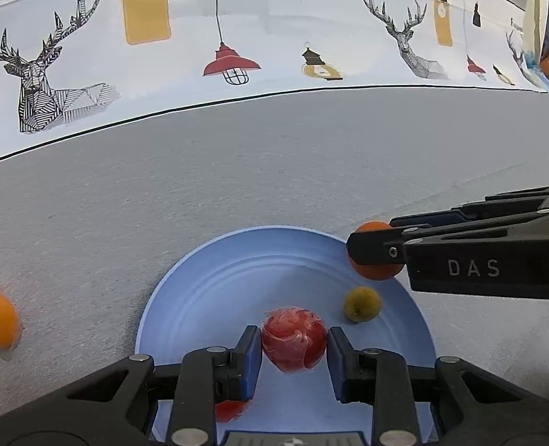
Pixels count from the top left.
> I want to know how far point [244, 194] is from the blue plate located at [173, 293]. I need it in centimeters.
It's about 12.3 centimeters.
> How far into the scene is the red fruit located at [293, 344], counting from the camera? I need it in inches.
Around 5.5 inches.
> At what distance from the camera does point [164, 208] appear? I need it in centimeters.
About 29.0 centimeters.
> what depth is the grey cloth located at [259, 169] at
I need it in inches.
Depth: 13.3 inches.
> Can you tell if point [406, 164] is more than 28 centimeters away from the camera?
Yes.
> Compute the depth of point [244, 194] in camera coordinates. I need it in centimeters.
Looks like 31.6 centimeters.
